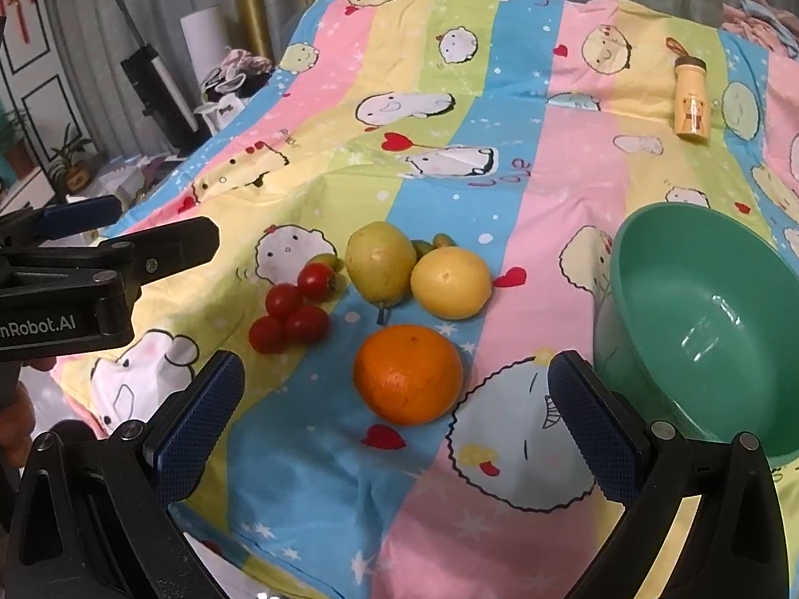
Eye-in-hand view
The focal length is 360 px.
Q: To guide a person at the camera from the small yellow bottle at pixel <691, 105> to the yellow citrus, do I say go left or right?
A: Left.
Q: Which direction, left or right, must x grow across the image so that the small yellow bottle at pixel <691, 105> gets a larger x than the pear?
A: Right.
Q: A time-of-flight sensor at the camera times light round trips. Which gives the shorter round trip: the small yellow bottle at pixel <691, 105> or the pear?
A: The pear.
